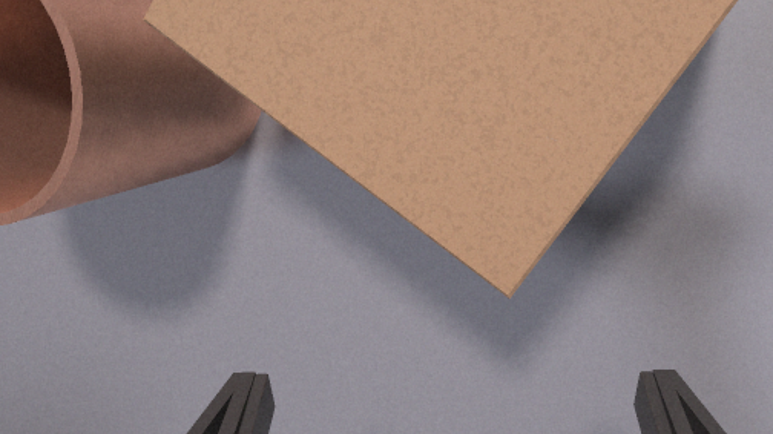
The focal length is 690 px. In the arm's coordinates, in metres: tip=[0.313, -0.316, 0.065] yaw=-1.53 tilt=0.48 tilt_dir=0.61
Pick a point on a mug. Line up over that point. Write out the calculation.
Mug: pixel (13, 68)
Where the gripper would land: (537, 238)
Error right in the image ≈ -0.162 m
Error up in the image ≈ 0.055 m
Image right, in the arm's axes = (cos(yaw), sin(yaw)) = (cos(-1.53), sin(-1.53)) = (0.041, -0.999)
Image up, in the arm's axes = (-sin(yaw), cos(yaw)) = (0.999, 0.041)
Move = error right × image right + error up × image up = -0.162 × (0.041, -0.999) + 0.055 × (0.999, 0.041) = (0.048, 0.164) m
Target = tip + move = (0.313, -0.316) + (0.048, 0.164) = (0.361, -0.152) m
Distance to move = √(0.048² + 0.164²) = 0.171 m
Lined up to begin with (within 0.02 m)? 0.171 ≥ 0.02, so no
